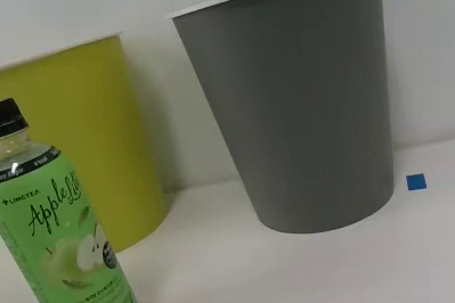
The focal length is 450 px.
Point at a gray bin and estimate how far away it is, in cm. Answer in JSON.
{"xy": [300, 96], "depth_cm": 38.1}
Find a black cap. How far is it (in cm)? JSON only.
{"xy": [11, 121], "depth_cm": 28.6}
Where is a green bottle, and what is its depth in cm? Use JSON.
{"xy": [37, 202], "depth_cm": 28.9}
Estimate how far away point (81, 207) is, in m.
0.314
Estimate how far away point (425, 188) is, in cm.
46.9
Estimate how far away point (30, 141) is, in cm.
30.4
